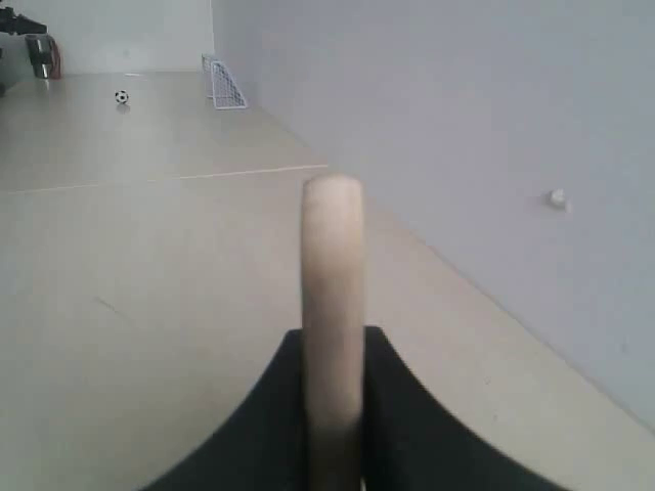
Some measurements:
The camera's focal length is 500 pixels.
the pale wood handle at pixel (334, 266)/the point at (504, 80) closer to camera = The pale wood handle at pixel (334, 266).
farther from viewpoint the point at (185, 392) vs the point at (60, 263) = The point at (60, 263).
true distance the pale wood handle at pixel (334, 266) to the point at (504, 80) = 40.3 centimetres.
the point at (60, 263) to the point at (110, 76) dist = 145.2 centimetres.
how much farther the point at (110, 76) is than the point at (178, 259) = 123.7 centimetres.
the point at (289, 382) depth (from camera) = 9.2 centimetres.
